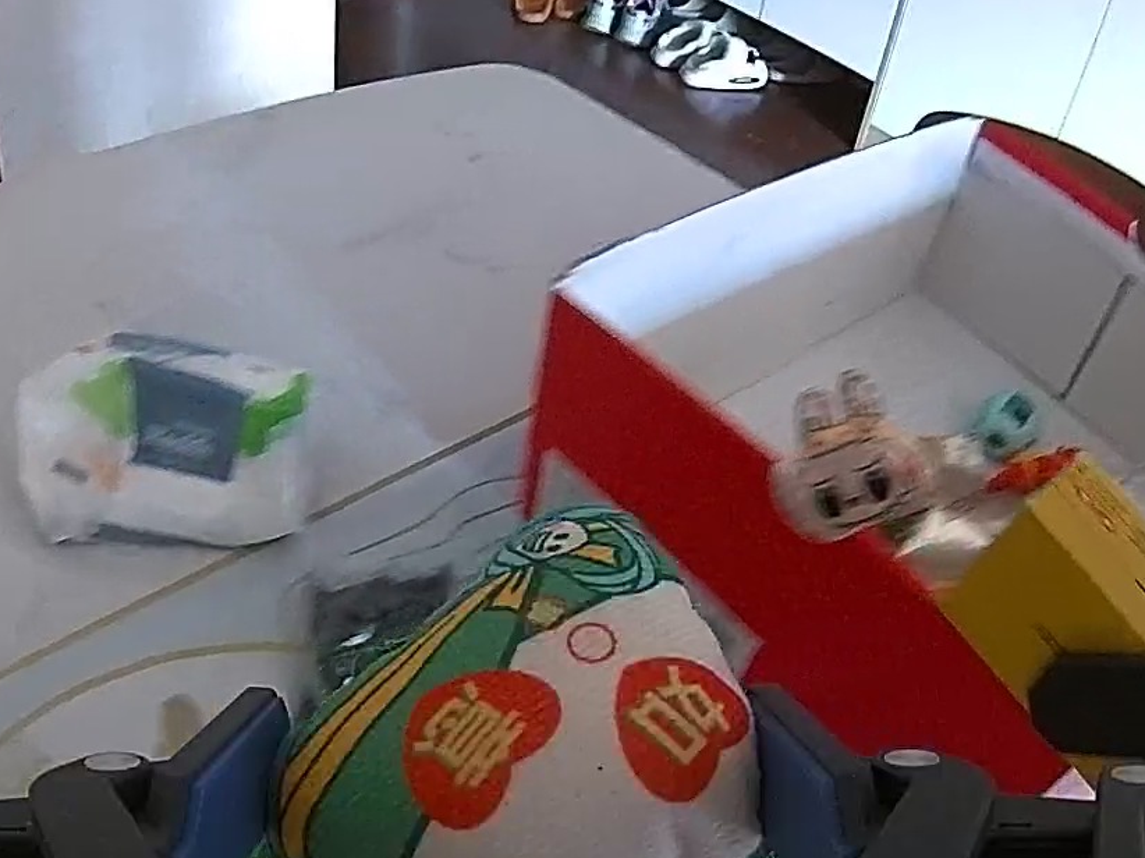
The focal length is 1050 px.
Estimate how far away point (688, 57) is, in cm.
230.6
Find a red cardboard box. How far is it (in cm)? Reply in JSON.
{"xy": [943, 262], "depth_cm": 50.2}
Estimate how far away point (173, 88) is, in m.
1.27
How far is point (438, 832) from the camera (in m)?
0.12
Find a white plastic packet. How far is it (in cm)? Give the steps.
Pixel: (139, 432)
Opposite edges: (160, 536), (165, 337)
Apparent size = √((165 - 160)² + (536 - 337)²) = 199 px
Real size ≈ 7.1 cm
Distance from the camera = focal length × real size / apparent size = 1050 × 7.1 / 199 = 37.5 cm
